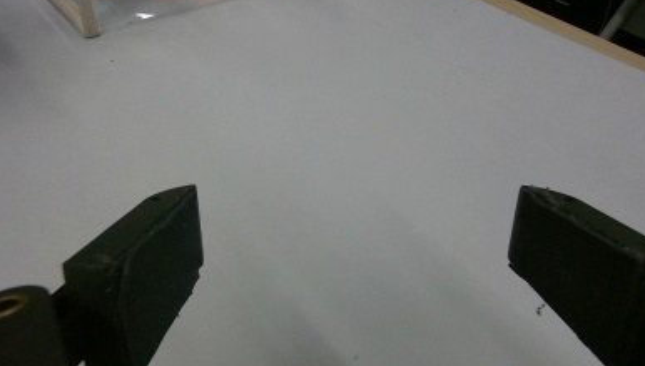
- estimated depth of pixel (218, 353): 14.3cm
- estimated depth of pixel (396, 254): 17.9cm
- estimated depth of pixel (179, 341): 14.5cm
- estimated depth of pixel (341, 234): 18.3cm
